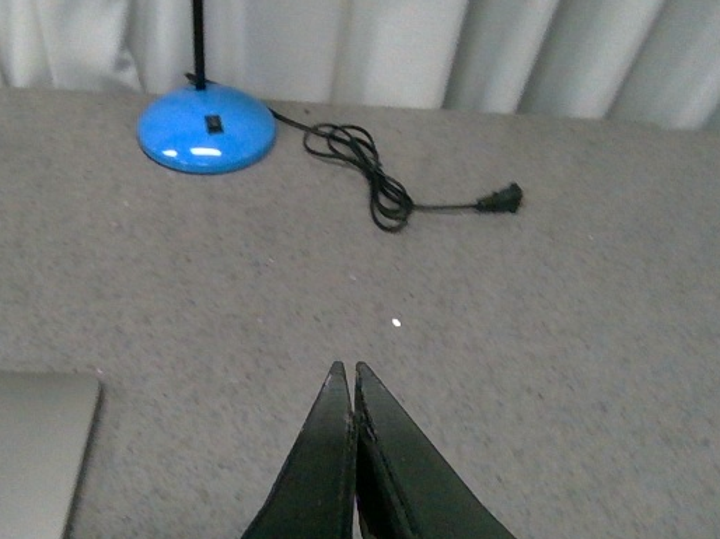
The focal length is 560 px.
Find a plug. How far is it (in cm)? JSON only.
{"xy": [504, 200], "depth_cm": 49.9}
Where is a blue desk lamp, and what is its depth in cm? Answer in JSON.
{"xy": [206, 128], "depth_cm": 52.9}
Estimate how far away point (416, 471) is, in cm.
7.2
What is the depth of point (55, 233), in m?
0.460
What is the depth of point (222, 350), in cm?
38.8
